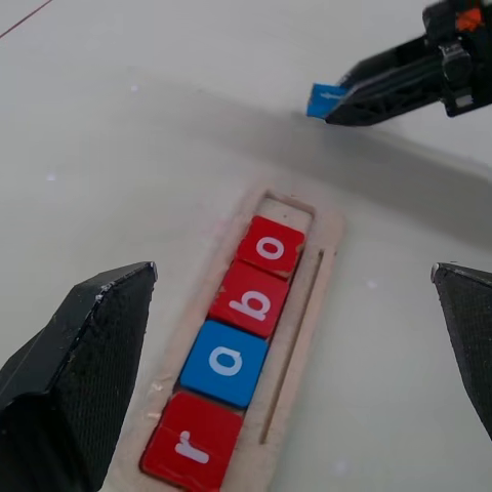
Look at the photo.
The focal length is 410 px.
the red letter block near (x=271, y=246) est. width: 3.0cm
